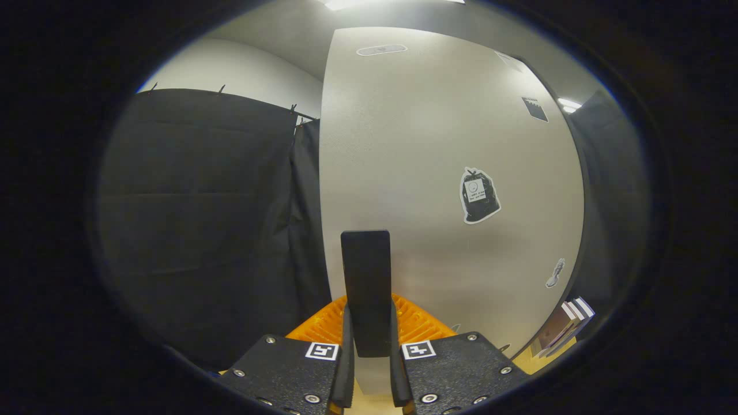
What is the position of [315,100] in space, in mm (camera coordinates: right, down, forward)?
(-722, -1628, 1838)

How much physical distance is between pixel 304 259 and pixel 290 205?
42.3 cm

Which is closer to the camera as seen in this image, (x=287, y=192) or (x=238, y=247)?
(x=238, y=247)

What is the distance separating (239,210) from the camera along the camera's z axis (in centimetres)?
90.3

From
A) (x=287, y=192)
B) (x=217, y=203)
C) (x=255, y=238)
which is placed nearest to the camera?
(x=217, y=203)

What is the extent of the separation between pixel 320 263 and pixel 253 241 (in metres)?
0.45

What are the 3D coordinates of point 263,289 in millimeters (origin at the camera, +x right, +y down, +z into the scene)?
(-686, 533, 944)

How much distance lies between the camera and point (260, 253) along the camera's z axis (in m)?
0.99

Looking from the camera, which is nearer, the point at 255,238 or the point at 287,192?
the point at 255,238

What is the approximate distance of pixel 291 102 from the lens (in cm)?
149.9

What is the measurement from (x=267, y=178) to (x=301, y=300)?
965mm

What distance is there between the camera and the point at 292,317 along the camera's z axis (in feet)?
3.36

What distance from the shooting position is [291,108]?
4.026ft

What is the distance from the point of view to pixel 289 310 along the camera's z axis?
1.03m

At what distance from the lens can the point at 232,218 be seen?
0.86 meters

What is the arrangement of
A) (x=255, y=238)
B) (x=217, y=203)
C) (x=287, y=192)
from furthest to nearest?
1. (x=287, y=192)
2. (x=255, y=238)
3. (x=217, y=203)

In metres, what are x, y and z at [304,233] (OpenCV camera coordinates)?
(-0.437, 0.135, 1.131)

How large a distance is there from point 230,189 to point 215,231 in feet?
0.95

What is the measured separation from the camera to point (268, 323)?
0.89m

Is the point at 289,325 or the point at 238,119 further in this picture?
the point at 289,325

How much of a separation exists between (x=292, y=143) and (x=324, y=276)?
1.14m

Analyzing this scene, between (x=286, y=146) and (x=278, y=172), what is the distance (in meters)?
0.26

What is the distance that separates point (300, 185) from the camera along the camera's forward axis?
1.18m
